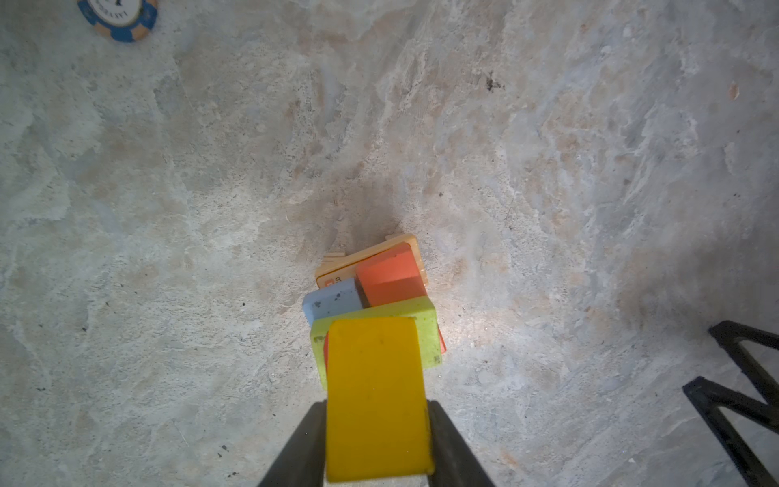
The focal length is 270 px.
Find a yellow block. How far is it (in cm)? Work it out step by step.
Location: (377, 443)
Edges: (327, 401), (425, 393)
Apparent size = sqrt((425 - 327)^2 + (401 - 393)^2) = 98 px
Physical size ≈ 2.9 cm
Depth = focal length * physical size / apparent size = 270 * 2.9 / 98 = 8.0 cm
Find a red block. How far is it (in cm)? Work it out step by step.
Location: (388, 272)
Edges: (361, 286), (418, 267)
Apparent size = sqrt((418 - 361)^2 + (286 - 267)^2) = 60 px
Physical size ≈ 3.0 cm
Depth = focal length * physical size / apparent size = 270 * 3.0 / 60 = 13.5 cm
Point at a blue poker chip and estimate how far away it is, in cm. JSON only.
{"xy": [123, 19], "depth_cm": 14.9}
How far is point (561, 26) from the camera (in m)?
0.170
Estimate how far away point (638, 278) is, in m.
0.219
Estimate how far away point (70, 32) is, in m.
0.150
